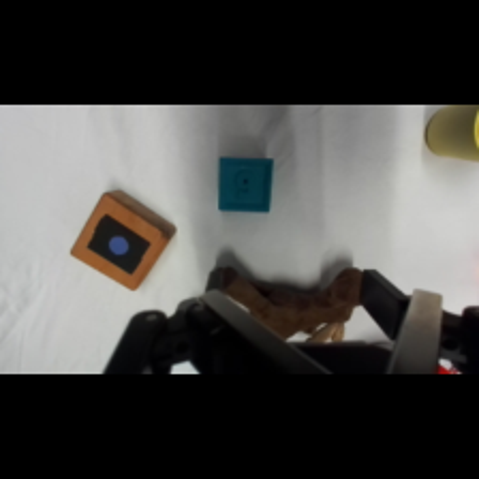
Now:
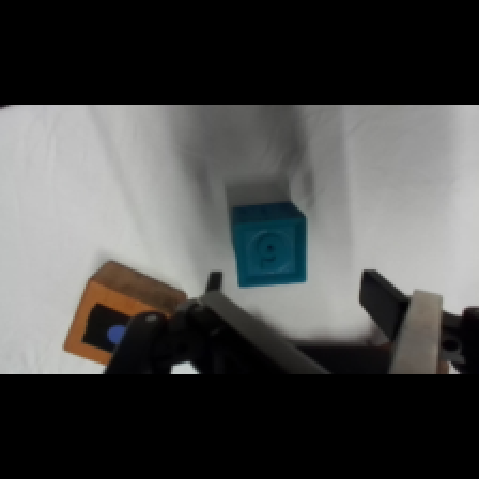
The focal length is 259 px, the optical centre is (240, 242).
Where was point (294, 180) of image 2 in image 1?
[269, 143]
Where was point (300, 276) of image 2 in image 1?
[265, 207]
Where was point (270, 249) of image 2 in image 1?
[245, 182]
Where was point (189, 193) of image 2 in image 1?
[189, 142]
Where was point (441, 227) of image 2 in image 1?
[377, 195]
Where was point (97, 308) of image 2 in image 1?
[105, 219]
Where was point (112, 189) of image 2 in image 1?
[130, 130]
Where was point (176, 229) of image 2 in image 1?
[175, 170]
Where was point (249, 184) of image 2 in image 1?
[235, 141]
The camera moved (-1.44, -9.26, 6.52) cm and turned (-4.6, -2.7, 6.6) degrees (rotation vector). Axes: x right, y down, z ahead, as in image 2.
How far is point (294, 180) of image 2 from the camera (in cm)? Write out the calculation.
In image 1: (269, 143)
Lens distortion: small
Corrected for the turn = (269, 143) rotated by (4.6, 2.7, -6.6) degrees = (269, 114)
Disparity in y = 114 − 180 = -66 px
Pixels from centre = 114 − 242 = -128 px
Depth = (focal length × move down − pixels from centre × move ahead) ÷ disparity = (259 × (-9.26) − (-128) × 6.52) ÷ (-66) = (-2398.34 − (-834.56)) ÷ (-66) = -1563.78 ÷ (-66) = 23.7 cm
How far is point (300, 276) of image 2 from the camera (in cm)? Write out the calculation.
In image 1: (265, 207)
Lens distortion: small
Corrected for the turn = (265, 207) rotated by (4.6, 2.7, -6.6) degrees = (272, 182)
Disparity in y = 182 − 276 = -94 px
Pixels from centre = 182 − 242 = -60 px
Depth = (focal length × move down − pixels from centre × move ahead) ÷ disparity = (259 × (-9.26) − (-60) × 6.52) ÷ (-94) = (-2398.34 − (-391.2)) ÷ (-94) = -2007.14 ÷ (-94) = 21.4 cm
